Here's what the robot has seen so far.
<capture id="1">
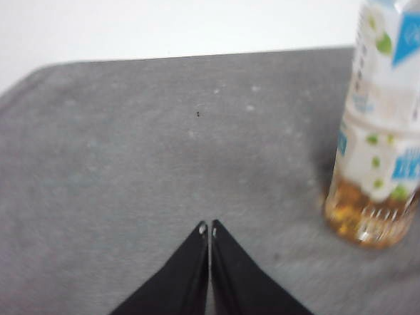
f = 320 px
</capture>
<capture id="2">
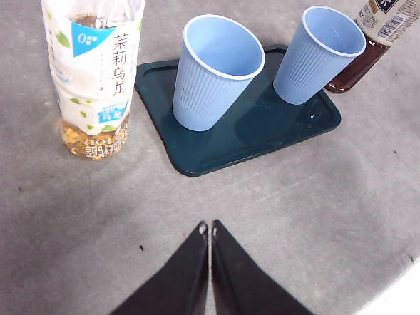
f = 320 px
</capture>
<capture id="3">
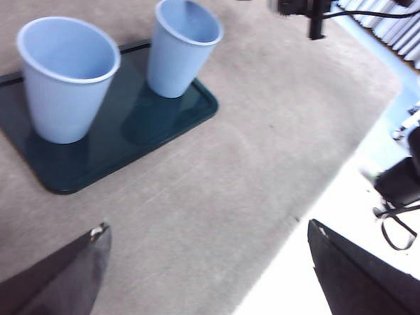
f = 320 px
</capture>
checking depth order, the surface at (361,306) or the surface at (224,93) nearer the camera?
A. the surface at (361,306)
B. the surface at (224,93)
A
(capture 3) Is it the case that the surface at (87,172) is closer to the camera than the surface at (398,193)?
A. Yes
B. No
A
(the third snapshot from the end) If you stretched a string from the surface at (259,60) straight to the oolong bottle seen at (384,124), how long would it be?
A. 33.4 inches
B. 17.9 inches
B
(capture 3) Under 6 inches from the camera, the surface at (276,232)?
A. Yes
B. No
B
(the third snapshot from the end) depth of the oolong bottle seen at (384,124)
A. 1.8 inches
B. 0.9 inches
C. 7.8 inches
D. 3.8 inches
C
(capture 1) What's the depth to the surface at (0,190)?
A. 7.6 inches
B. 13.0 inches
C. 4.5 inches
B
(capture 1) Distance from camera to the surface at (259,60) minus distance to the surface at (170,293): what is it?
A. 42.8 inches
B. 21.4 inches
B
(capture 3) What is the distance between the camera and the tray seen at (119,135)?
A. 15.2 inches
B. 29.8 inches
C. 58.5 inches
A
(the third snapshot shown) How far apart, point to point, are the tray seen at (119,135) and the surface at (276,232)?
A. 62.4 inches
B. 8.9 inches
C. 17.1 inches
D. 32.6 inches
B
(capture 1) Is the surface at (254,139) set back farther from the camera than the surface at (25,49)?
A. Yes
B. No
B
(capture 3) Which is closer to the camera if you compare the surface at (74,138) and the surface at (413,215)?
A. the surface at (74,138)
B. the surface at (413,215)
A
